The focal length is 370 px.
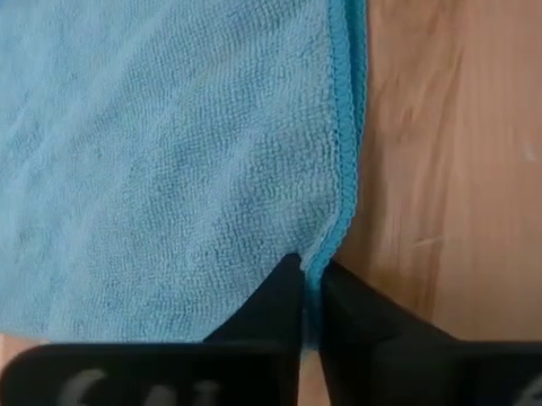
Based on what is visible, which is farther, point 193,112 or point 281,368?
point 193,112

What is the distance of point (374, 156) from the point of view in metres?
0.090

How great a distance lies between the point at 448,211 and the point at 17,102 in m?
0.198

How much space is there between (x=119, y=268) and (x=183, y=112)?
0.207 ft

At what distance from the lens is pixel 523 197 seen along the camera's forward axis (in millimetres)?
75

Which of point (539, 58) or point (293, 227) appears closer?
point (539, 58)

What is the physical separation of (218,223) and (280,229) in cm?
2.0

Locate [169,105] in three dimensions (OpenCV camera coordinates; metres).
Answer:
(-0.034, -0.033, 0.124)

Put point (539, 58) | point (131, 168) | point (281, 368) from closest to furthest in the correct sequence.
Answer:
point (281, 368) → point (539, 58) → point (131, 168)

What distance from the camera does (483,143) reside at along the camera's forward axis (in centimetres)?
7.8

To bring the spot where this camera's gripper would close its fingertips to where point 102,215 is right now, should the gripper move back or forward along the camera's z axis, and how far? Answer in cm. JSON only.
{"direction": "forward", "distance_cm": 3.2}

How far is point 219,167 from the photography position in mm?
112

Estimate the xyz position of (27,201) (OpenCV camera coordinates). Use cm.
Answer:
(-11.5, -0.1, 17.1)

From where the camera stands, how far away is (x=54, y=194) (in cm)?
15.9

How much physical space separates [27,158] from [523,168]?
0.638 ft

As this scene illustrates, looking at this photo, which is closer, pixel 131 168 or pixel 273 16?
pixel 273 16

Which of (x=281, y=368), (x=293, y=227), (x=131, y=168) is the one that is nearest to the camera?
(x=281, y=368)

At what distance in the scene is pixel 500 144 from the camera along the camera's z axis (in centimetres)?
7.7

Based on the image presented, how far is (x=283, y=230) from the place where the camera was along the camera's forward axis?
10.2 cm

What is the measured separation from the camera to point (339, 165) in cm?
9.3

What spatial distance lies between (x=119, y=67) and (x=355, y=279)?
0.383 feet

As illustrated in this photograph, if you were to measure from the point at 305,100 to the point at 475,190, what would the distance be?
0.154ft

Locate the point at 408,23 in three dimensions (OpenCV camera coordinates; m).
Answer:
(0.033, -0.043, 0.087)

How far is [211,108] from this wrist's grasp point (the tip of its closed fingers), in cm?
5.8

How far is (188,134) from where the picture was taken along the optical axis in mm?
119

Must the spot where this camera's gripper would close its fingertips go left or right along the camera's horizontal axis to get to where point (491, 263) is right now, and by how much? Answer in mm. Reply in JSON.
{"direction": "right", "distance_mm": 38}

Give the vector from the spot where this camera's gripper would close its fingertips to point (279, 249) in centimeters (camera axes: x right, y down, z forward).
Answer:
(-0.7, -0.7, -0.6)
